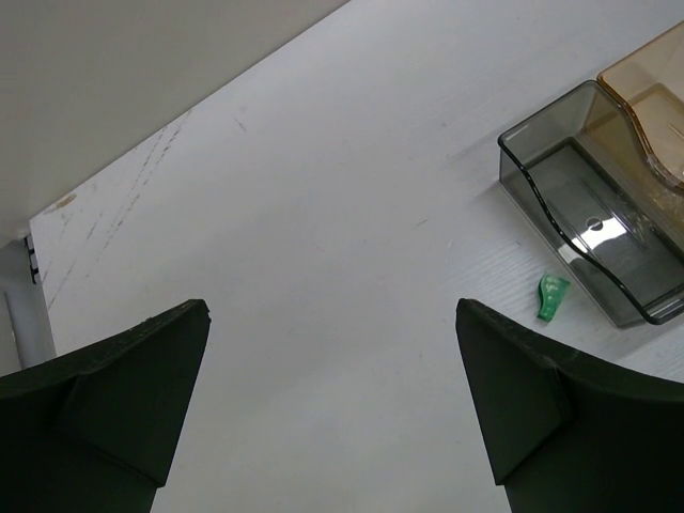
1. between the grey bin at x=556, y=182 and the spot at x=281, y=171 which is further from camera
The spot at x=281, y=171
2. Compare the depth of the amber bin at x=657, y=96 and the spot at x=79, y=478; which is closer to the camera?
The spot at x=79, y=478
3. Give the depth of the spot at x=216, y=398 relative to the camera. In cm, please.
Around 37.9 cm
